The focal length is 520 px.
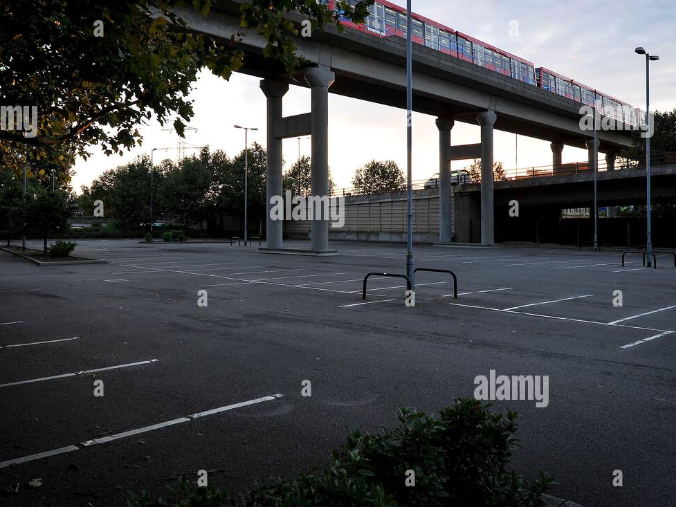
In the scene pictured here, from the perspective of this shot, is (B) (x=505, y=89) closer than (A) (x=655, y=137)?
Yes

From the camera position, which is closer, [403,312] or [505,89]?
[403,312]

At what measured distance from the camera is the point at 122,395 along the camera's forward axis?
5.82 metres

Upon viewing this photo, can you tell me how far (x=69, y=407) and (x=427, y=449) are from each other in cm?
416

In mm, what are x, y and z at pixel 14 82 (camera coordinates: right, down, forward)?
(-5910, -3116, 9125)

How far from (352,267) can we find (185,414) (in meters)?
19.4

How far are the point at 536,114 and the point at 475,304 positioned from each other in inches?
1672

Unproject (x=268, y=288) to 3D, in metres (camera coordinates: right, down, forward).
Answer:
(-2.18, 1.11, 16.27)

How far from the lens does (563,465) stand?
4.35 m

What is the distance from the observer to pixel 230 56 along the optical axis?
22.8 feet

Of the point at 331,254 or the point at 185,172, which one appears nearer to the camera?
the point at 331,254

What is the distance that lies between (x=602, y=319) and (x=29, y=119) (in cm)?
1292

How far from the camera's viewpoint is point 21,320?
10297 mm

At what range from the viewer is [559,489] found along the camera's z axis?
3.93 m

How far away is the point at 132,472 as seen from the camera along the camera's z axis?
3.99 metres

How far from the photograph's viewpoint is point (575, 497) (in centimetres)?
381

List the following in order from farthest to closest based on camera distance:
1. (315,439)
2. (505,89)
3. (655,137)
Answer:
(655,137), (505,89), (315,439)

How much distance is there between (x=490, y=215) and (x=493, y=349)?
137ft

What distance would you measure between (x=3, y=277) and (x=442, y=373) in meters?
18.2

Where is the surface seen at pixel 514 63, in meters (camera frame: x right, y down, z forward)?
(15.29, -16.57, 46.08)

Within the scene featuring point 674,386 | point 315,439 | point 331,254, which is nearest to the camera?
point 315,439

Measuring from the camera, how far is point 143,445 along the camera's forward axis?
4504 mm

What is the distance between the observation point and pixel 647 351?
8.58 meters
